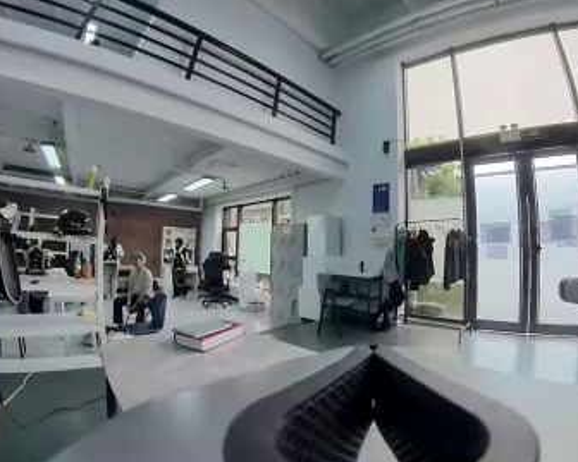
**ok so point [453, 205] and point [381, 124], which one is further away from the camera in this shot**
point [381, 124]

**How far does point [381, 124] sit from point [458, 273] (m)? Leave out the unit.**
2.60

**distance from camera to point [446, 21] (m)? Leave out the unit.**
2.79

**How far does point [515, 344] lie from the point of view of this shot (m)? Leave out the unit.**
2.09

